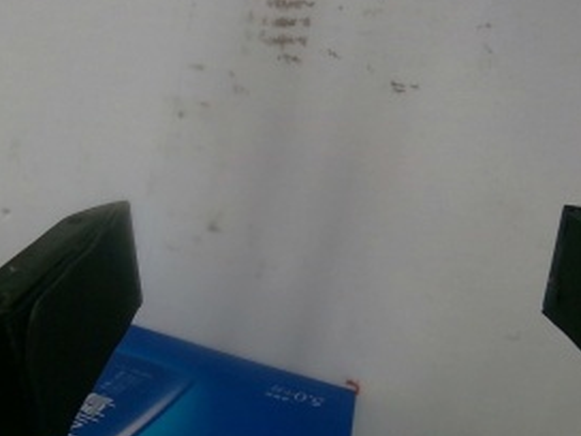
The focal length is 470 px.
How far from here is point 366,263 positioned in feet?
0.94

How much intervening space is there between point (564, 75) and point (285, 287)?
8.11 inches

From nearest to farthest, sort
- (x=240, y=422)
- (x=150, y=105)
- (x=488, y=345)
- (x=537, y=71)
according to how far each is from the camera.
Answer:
(x=240, y=422) < (x=537, y=71) < (x=488, y=345) < (x=150, y=105)

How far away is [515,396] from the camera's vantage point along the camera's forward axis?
0.920 feet

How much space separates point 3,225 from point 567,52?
0.38m

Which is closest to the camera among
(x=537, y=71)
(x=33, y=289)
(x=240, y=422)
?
(x=33, y=289)

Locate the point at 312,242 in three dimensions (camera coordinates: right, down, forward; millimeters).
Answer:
(14, 15, 292)

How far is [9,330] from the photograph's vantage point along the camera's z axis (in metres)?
0.06

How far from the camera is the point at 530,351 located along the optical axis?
0.906 ft

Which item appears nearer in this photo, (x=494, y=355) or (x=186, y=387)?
(x=186, y=387)

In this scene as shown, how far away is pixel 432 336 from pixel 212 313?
0.463ft

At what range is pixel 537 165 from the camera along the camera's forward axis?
265 millimetres

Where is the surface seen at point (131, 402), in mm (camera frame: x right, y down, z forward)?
(-80, 93, 236)

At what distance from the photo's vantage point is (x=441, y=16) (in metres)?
0.27

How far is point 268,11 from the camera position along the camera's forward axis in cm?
28.3

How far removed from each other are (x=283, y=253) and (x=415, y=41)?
0.15 metres

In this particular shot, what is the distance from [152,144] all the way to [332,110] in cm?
12.0

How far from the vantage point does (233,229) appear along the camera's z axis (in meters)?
0.30

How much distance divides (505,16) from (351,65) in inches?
3.57

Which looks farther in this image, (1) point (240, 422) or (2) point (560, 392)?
(2) point (560, 392)

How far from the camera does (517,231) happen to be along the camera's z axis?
270 mm

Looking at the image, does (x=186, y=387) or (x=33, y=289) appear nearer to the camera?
(x=33, y=289)

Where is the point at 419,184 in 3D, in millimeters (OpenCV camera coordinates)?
(78, -20, 277)
